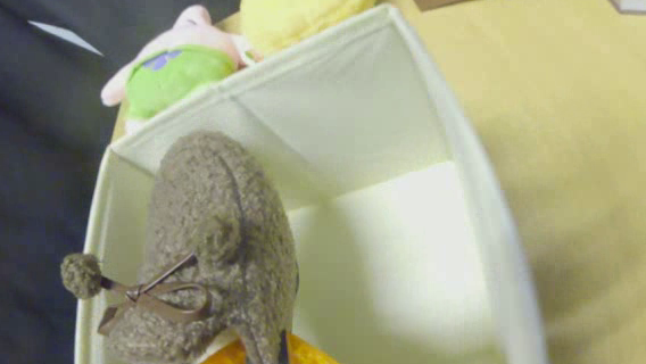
What is the depth value of the spot at pixel (129, 96) in centimetres? Answer: about 41.7 cm
Need depth of the spot at pixel (87, 88) from the camera. Give it in centimetres. Answer: about 67.4 cm
From where this photo was taken, how far away is the spot at pixel (29, 241) in centimetres? Answer: about 46.9 cm
depth of the spot at pixel (26, 345)
Give it in centimetres. Answer: about 38.5 cm
Which is at a greater distance from the camera, the spot at pixel (565, 168) or the spot at pixel (40, 341)? Answer: the spot at pixel (40, 341)
Tell me the distance from the viewpoint to the spot at pixel (231, 71). Give it in centimetres. Answer: about 42.5 cm
Please give distance of the spot at pixel (129, 96) from the spot at pixel (40, 341). Give it in centimetres. Answer: about 46.1 cm
